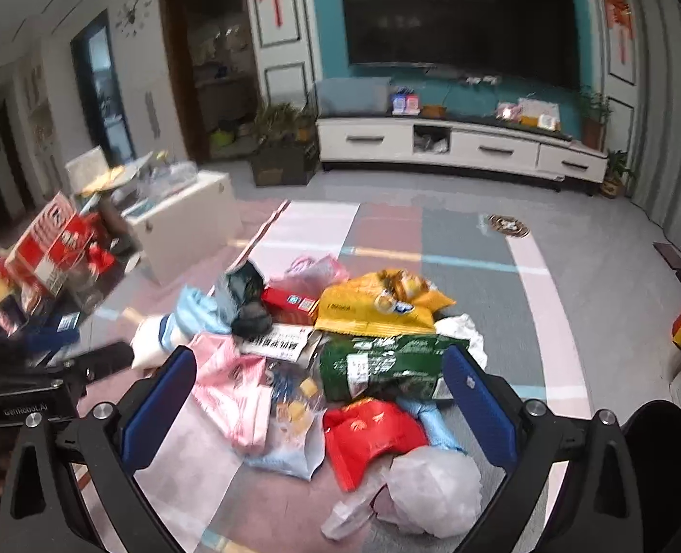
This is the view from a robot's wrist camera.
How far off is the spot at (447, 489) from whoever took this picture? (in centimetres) ~14.2 cm
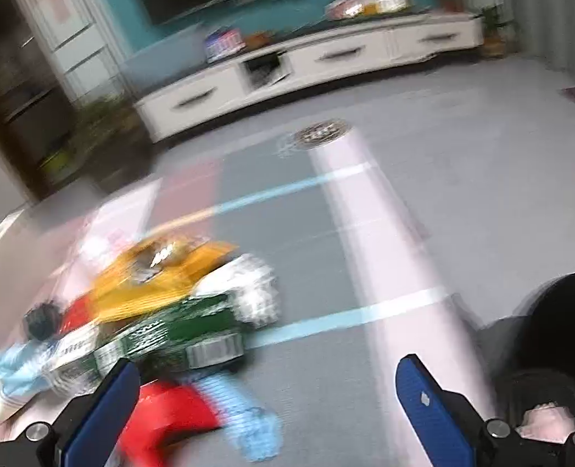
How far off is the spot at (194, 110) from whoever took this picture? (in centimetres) ~177.6 cm
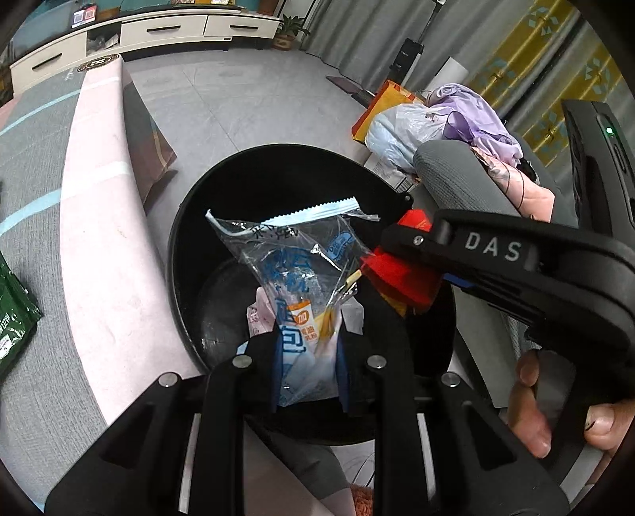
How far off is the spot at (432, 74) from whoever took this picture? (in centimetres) ~121.3 cm
